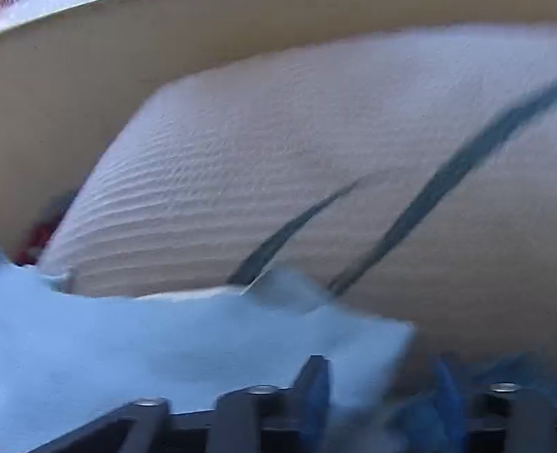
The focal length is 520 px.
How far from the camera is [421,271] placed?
24.2 cm

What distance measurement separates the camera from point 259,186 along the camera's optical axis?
29.9 centimetres

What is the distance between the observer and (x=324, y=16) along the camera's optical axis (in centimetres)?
49.9

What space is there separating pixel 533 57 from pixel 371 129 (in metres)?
0.136

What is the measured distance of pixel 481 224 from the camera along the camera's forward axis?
9.46 inches

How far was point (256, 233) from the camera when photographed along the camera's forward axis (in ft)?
0.921

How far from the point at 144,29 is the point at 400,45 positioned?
0.329 meters

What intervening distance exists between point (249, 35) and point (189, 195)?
11.44 inches

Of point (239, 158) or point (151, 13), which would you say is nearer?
point (239, 158)

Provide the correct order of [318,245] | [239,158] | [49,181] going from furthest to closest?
[49,181] → [239,158] → [318,245]

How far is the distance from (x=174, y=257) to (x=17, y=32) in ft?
1.689

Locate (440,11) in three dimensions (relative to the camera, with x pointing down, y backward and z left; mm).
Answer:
(-213, -457, -150)

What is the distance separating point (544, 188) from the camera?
0.779 feet

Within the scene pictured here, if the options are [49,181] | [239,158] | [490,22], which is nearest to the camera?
[239,158]

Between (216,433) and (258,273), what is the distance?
0.617 feet

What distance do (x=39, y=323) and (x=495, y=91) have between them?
29.9 cm

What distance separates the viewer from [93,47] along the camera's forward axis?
0.597 meters

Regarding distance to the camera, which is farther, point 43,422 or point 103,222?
point 103,222

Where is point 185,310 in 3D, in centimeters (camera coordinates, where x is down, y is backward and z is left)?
(3.9, -24.2, 4.5)

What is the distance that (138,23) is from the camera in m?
0.559

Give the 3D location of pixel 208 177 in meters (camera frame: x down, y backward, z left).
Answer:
(-0.030, -0.320, 0.044)

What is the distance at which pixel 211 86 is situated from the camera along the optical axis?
0.430m

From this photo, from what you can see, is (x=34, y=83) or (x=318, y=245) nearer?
(x=318, y=245)
